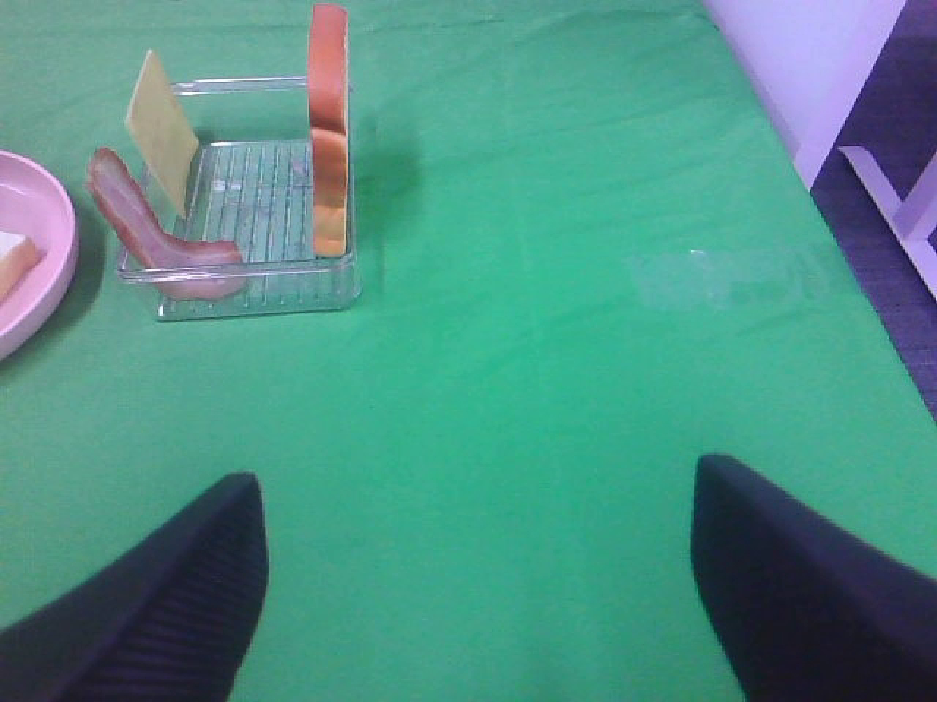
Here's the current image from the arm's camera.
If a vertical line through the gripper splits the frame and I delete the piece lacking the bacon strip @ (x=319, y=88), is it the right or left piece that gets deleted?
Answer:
right
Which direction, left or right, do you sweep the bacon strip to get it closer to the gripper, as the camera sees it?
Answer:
right
